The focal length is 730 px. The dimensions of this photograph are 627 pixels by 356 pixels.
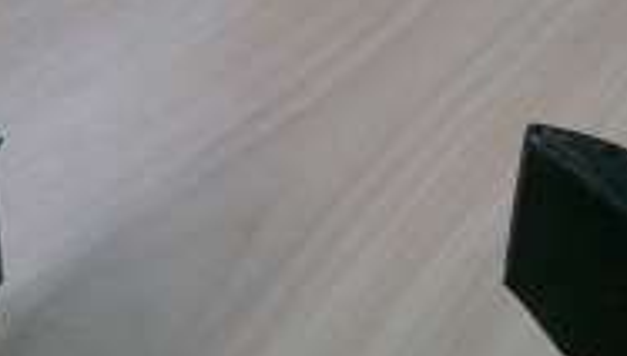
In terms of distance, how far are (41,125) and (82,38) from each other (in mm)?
23

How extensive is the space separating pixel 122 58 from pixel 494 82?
0.094 meters

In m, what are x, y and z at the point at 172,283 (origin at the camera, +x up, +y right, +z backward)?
(-0.020, -0.027, -0.140)

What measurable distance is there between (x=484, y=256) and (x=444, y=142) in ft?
0.091

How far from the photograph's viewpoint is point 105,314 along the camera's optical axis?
132 millimetres

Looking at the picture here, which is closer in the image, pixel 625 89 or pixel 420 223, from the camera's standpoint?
pixel 420 223

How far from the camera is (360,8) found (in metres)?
0.186

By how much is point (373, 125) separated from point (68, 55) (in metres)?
0.071

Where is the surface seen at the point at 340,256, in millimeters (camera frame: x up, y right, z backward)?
(-16, 5, -156)

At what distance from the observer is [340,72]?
176 mm

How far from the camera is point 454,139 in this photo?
18.0 cm

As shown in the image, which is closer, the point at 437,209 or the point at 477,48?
the point at 437,209

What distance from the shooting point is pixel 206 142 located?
155 mm

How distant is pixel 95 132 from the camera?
0.146 metres

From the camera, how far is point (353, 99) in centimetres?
17.4

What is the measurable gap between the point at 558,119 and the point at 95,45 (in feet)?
0.382

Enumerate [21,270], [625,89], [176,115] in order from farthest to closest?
[625,89] > [176,115] > [21,270]

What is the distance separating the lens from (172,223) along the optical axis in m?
0.144

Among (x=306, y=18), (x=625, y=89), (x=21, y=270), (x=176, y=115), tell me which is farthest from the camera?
(x=625, y=89)

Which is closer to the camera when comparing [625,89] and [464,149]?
[464,149]

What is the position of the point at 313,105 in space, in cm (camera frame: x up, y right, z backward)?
(1.7, -0.1, -16.9)

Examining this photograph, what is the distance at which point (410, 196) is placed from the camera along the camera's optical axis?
16.9 cm

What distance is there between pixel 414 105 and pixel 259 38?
0.132 feet
